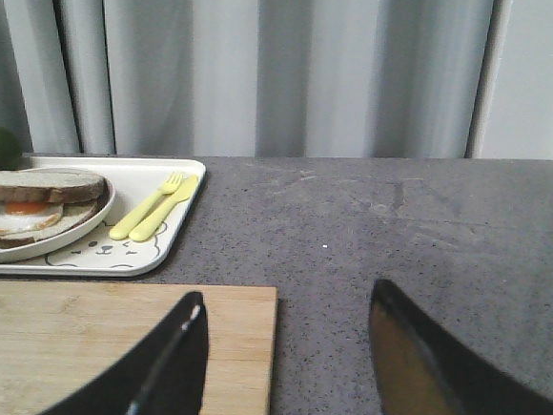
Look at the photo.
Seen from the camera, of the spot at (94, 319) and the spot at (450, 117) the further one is the spot at (450, 117).
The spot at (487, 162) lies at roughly 69.0 centimeters from the camera.
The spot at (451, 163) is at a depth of 69.2 centimeters.
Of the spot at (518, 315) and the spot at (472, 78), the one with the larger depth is the spot at (472, 78).
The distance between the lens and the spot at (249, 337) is 36.4 centimeters.
